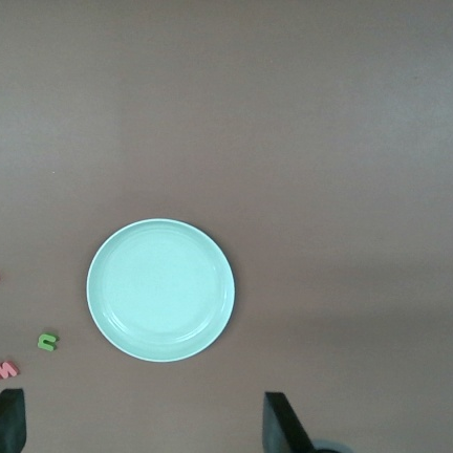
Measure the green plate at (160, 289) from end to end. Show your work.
Physical size ≈ 19.9 cm
Edges: (86, 290), (234, 290)
Size in pixels = 234 − 86 = 148 px
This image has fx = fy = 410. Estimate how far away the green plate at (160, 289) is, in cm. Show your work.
Distance from the camera = focal length × physical size / size in pixels = 410 × 19.9 / 148 = 55.1 cm
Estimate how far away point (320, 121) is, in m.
0.518
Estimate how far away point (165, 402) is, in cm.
60.1
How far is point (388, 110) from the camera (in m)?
0.511
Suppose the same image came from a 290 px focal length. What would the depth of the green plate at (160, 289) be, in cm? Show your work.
Distance from the camera = focal length × physical size / size in pixels = 290 × 19.9 / 148 = 39.0 cm
